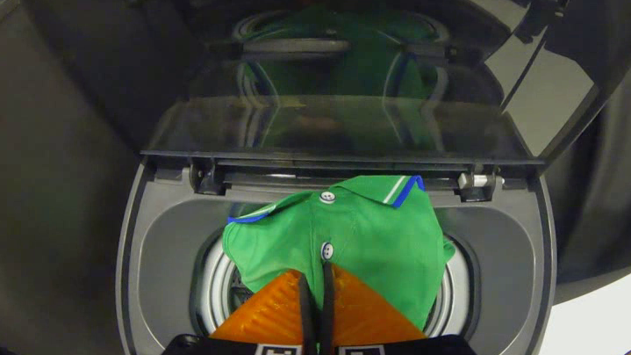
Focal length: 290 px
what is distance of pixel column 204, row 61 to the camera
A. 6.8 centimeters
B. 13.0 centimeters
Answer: B.
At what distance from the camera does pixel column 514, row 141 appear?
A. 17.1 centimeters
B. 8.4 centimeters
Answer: A.
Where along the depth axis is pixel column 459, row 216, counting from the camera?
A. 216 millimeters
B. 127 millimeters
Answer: A.
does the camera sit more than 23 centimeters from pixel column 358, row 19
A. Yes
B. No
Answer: B.
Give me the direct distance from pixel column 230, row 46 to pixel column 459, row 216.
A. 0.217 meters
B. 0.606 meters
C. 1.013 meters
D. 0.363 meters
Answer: A.
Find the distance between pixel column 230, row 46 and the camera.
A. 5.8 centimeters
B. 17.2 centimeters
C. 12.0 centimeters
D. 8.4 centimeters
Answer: C.
